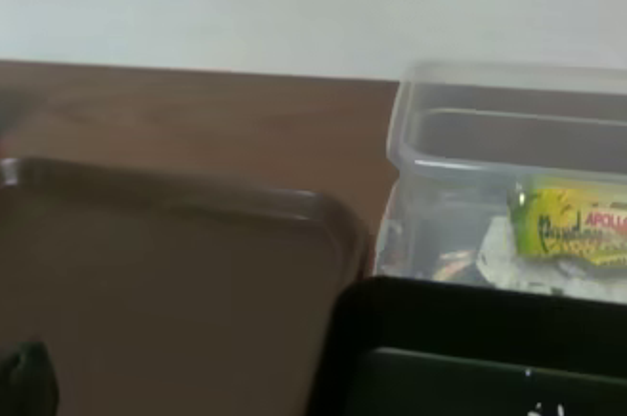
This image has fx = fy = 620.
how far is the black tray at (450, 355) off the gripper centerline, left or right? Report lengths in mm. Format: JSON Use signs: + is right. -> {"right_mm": 50}
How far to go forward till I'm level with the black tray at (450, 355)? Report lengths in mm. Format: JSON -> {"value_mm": 173}
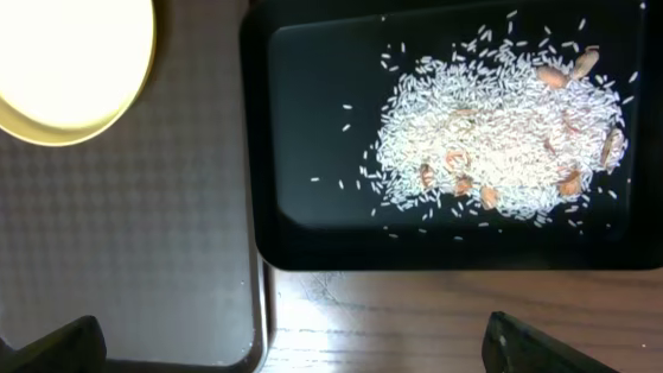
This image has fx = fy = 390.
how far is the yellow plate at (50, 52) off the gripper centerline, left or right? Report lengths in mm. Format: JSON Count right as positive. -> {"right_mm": -197}
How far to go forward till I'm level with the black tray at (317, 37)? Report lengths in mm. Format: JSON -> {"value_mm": 236}
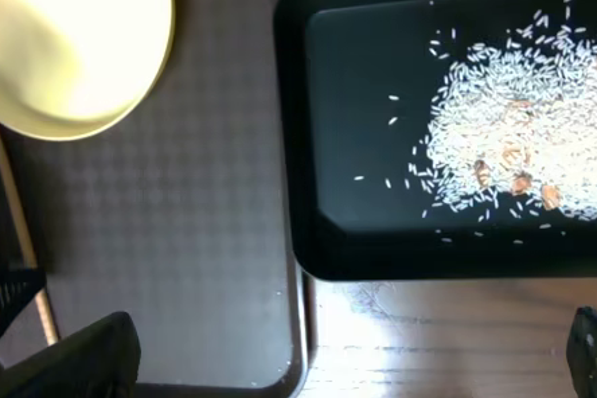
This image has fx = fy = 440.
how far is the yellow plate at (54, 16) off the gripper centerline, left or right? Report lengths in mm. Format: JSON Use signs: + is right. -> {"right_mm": -214}
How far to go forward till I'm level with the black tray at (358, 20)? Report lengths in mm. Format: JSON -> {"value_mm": 239}
